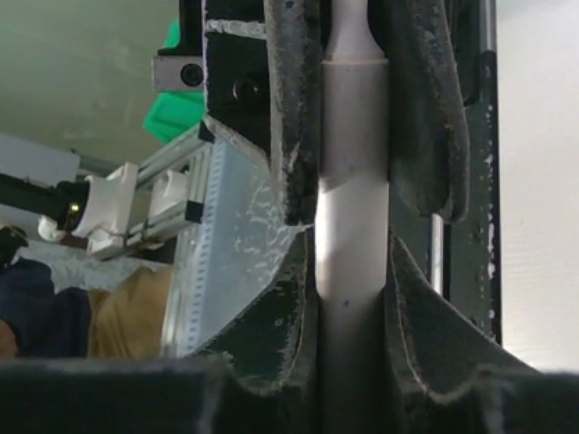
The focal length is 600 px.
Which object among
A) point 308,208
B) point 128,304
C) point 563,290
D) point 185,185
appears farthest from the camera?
point 128,304

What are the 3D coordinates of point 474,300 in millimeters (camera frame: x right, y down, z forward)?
(129, 58, 411)

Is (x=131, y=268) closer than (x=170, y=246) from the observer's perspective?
No

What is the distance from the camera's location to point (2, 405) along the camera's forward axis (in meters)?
0.036

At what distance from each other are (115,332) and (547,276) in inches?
35.18

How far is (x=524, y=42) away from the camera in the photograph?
423 mm

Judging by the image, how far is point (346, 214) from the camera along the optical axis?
9.8 centimetres

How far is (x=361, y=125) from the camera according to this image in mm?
91

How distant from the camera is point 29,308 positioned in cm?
106.4

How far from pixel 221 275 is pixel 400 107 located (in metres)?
0.676

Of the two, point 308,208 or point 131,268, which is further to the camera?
point 131,268

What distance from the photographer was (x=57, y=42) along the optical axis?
71.04 inches

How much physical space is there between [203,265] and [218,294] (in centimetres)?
7.1

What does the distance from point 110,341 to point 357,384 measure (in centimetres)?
108.5

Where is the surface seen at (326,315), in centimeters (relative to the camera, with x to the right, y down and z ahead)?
(0.7, 1.7, 10.3)

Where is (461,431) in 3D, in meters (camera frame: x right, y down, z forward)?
(0.013, 0.016, 0.044)

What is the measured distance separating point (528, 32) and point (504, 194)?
0.412ft

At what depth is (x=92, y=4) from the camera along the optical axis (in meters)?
1.689

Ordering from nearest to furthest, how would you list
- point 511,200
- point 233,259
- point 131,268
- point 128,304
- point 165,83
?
point 165,83 → point 511,200 → point 233,259 → point 128,304 → point 131,268

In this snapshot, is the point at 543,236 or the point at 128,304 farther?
the point at 128,304

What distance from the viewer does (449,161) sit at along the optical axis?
0.253 feet

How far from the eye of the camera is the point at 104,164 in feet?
7.573

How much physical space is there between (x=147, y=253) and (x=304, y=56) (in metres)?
1.016
